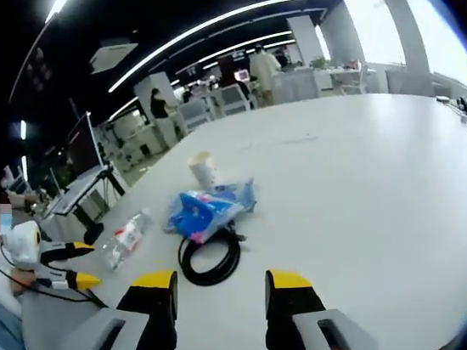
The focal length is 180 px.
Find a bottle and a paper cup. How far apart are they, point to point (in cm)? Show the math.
Bottle: at (120, 245), depth ≈ 34.1 cm
Paper cup: at (200, 164), depth ≈ 41.0 cm
Gap across the image ≈ 24.9 cm
Depth gap = 41.0 − 34.1 = 6.9 cm
Total distance = √(gap across the image² + depth gap²) = √(24.9² + 6.9²) = 25.8 cm
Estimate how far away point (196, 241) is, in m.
0.285
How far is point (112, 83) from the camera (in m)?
3.872
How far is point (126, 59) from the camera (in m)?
3.104
